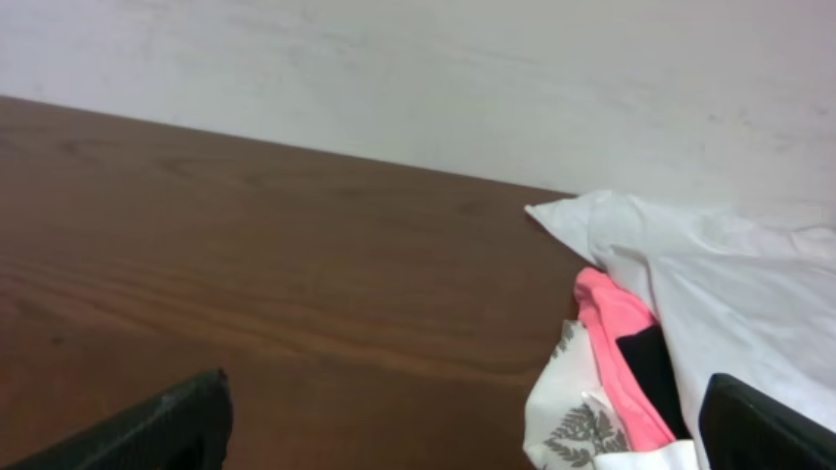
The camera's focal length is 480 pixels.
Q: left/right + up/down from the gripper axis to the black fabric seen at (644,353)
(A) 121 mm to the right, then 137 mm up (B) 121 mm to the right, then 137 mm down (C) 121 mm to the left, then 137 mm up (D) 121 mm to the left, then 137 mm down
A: (B)
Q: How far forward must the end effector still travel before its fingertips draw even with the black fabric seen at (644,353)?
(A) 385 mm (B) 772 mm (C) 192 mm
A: (C)
